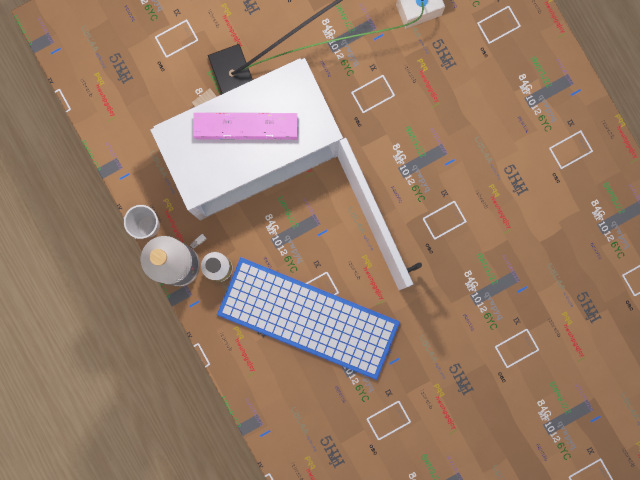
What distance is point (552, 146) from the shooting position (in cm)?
239.5

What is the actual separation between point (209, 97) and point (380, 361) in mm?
651

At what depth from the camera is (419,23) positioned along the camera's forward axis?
7.905 feet

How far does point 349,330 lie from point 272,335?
0.524 feet

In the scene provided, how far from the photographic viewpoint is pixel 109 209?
9.874ft

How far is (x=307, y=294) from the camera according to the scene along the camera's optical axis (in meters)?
2.359

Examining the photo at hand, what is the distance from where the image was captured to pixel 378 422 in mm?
2354

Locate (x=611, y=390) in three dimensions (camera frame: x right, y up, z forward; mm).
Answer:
(605, -312, 2359)

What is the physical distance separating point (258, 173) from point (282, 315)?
341mm

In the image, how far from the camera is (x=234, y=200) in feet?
7.779

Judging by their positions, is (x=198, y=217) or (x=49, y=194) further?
(x=49, y=194)

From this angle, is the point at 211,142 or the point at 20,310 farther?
the point at 20,310

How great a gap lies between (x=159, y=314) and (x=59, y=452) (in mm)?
442

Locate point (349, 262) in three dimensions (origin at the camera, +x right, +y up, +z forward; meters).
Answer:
(0.062, -0.047, 2.378)

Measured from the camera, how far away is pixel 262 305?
2.354m

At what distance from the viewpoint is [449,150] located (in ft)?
7.856

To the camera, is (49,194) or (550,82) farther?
(49,194)

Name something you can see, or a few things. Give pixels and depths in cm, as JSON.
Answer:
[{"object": "cup", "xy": [141, 222], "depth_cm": 238.0}]
